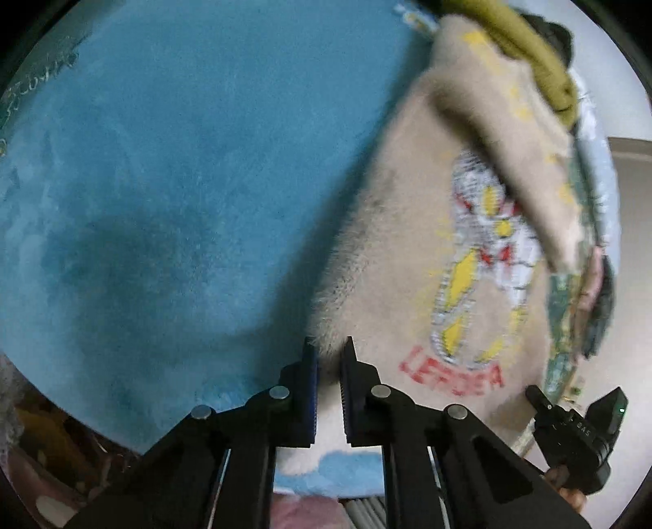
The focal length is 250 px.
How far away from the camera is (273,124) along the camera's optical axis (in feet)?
0.402

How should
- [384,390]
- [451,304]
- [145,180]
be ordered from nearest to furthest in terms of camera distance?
[384,390] → [145,180] → [451,304]

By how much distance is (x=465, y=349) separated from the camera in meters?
0.166

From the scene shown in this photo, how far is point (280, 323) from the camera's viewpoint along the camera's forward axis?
14.0 centimetres

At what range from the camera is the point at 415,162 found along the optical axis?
0.452ft

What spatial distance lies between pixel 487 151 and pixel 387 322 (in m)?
0.149

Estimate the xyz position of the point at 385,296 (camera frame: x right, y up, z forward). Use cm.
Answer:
(3.7, -1.1, 14.6)

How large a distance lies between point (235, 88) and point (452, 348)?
0.754 ft

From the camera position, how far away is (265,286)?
13.6cm

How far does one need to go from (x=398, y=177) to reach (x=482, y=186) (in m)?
0.074

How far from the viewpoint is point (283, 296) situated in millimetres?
139

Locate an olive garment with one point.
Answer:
(538, 57)

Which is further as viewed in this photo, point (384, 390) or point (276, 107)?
point (276, 107)

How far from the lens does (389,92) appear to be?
0.434 feet

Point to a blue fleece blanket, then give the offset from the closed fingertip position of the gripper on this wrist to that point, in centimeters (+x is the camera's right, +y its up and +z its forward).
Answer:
[183, 183], offset (-7.8, 8.7, -1.4)

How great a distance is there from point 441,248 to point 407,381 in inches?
3.68

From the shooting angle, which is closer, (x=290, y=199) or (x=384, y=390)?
(x=384, y=390)

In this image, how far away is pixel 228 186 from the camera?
0.123 meters

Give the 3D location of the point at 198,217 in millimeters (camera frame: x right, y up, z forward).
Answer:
(-69, 33, 122)

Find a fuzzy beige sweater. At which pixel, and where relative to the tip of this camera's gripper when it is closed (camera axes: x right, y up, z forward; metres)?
(391, 261), offset (0.041, 0.044, 0.015)
